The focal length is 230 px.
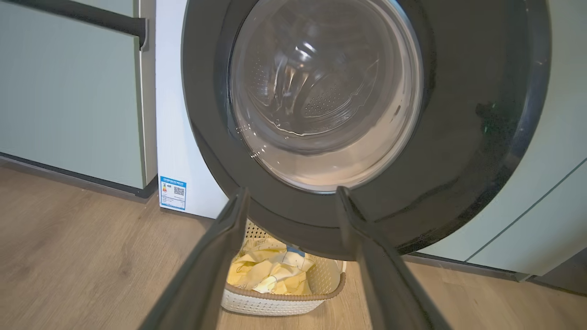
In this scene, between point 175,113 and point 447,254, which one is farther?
point 447,254

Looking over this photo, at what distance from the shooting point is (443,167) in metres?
0.248

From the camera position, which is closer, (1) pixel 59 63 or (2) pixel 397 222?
(2) pixel 397 222

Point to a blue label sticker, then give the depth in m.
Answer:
(173, 193), 0.603 m

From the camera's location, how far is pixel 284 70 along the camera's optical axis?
435 millimetres

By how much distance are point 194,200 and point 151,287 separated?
0.220 meters

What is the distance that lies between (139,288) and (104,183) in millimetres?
325

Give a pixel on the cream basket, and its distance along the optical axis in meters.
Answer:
(279, 302), 0.440 meters

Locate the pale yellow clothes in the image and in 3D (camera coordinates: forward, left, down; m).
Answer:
(271, 275), at (0.433, 0.042, 0.225)

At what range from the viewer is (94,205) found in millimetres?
620

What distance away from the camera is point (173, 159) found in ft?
1.757

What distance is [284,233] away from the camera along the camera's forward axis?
400 mm

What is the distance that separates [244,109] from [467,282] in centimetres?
99.3

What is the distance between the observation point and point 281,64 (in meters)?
0.429

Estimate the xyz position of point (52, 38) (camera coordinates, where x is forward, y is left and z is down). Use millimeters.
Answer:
(385, 448, -228)

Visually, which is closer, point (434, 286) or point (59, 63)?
point (59, 63)

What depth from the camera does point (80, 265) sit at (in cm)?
49.1

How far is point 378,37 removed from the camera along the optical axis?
1.268 feet

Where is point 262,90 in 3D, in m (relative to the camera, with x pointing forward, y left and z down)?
(0.452, 0.062, -0.140)

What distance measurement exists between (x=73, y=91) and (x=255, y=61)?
1.282 ft
